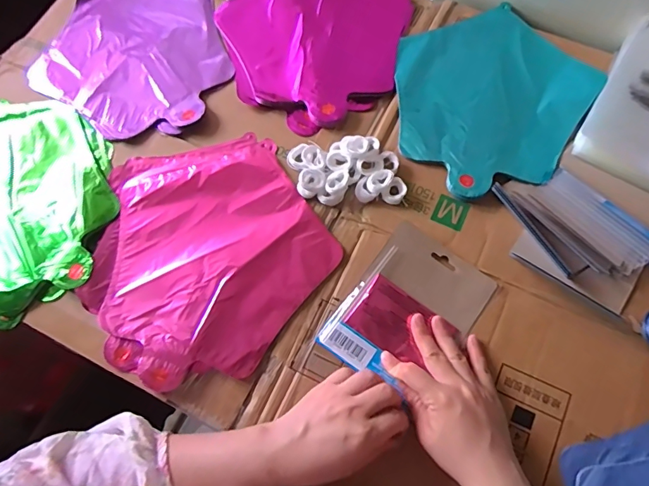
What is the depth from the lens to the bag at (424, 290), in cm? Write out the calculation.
Edge pixels: (445, 248), (354, 369)
Real span parallel to the image plane ≈ 14.8 cm
Span in pixels = √((445 - 354)² + (369 - 248)²) = 151 px
Focal length ≈ 450 px
Distance = focal length · real span / span in pixels = 450 · 14.8 / 151 = 44.1 cm
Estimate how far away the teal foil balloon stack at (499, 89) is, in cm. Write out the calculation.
Edge pixels: (394, 78), (606, 78)
Real span parallel to the image plane ≈ 24.2 cm
Span in pixels = 606 - 394 = 212 px
Distance = focal length · real span / span in pixels = 450 · 24.2 / 212 = 51.4 cm
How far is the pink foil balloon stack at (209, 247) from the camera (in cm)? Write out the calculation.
Edge pixels: (93, 256), (342, 256)
Real span parallel to the image plane ≈ 25.6 cm
Span in pixels = 342 - 93 = 249 px
Distance = focal length · real span / span in pixels = 450 · 25.6 / 249 = 46.3 cm
